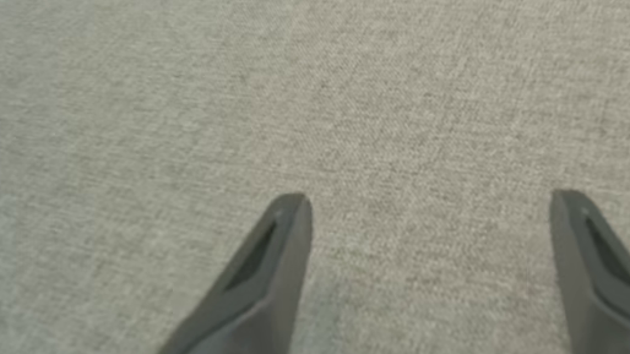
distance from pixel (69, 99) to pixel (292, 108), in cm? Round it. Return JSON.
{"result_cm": 8}
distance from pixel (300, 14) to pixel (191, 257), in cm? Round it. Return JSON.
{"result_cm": 9}
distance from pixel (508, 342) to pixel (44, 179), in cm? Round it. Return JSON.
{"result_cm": 13}
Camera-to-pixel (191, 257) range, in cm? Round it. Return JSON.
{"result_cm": 14}
